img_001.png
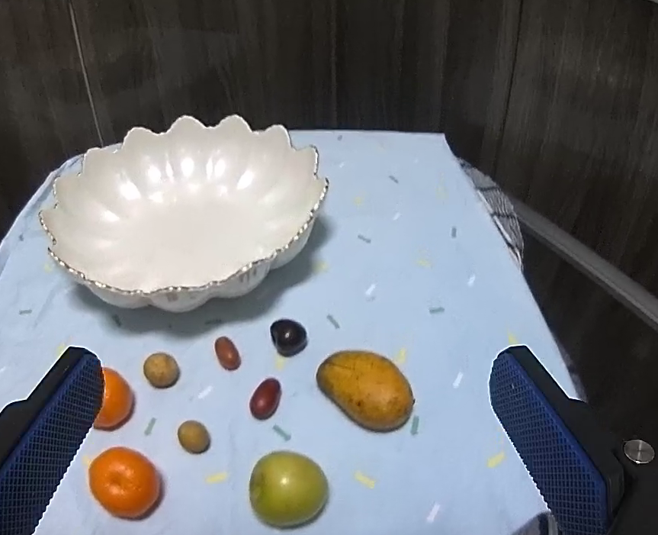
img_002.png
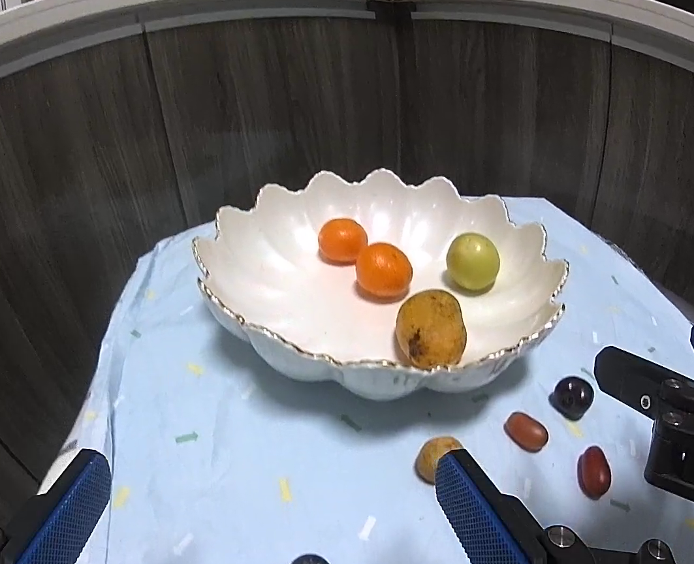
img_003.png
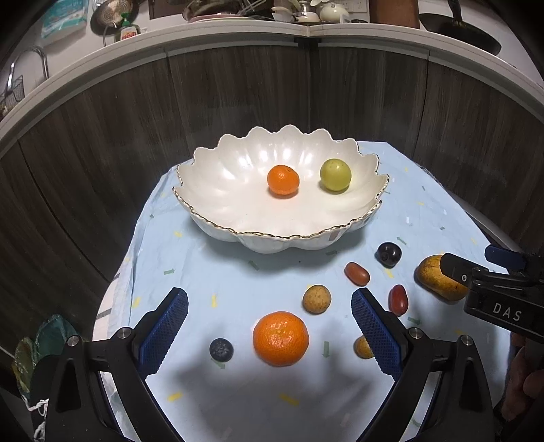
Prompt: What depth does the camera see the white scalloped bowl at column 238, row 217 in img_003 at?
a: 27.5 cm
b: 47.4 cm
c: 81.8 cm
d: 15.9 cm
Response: a

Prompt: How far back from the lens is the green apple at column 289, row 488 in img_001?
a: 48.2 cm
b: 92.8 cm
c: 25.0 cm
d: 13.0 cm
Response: c

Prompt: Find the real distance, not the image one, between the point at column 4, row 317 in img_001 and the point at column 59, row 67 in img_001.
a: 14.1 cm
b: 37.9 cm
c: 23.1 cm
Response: b

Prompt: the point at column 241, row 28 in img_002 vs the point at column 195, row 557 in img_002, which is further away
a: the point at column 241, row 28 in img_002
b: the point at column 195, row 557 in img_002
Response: a

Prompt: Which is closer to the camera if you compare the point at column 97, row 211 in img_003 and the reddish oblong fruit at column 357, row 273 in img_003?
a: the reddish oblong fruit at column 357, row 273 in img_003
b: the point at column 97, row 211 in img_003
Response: a

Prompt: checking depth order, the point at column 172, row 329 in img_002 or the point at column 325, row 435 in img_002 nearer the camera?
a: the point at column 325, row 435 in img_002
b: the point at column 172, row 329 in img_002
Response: a

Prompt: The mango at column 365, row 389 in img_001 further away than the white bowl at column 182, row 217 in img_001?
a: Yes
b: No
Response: b

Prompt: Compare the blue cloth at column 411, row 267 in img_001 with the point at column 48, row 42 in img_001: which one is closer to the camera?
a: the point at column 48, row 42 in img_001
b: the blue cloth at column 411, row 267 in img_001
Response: b

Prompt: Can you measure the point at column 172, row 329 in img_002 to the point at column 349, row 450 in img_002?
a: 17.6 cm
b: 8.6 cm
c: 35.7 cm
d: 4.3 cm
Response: a

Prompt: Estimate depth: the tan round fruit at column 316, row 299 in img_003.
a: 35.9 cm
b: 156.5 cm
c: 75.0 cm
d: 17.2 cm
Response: d

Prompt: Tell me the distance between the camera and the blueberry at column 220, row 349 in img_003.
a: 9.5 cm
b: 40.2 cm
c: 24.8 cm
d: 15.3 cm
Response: d

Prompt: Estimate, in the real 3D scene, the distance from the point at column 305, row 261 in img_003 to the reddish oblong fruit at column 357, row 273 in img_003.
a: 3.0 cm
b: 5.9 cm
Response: b

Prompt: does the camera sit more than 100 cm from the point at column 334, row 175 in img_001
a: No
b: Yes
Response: a

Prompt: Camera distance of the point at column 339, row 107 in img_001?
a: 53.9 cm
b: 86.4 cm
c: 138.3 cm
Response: b

